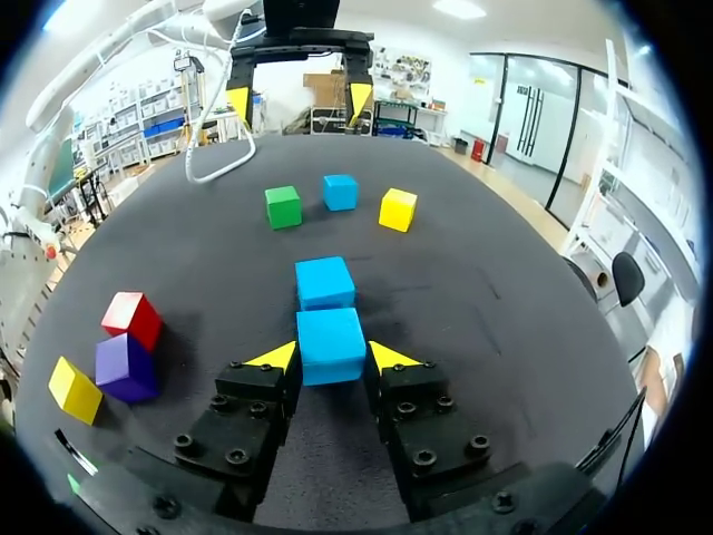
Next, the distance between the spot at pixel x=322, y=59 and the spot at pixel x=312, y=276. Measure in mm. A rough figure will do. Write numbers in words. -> four thousand three hundred fifty-five millimetres
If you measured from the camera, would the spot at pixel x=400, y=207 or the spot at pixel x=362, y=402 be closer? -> the spot at pixel x=362, y=402
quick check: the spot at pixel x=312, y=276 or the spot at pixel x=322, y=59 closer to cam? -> the spot at pixel x=312, y=276
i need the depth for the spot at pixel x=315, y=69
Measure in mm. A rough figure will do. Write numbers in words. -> two thousand nine hundred eighty-seven millimetres
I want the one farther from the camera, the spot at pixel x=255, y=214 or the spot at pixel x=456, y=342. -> the spot at pixel x=255, y=214
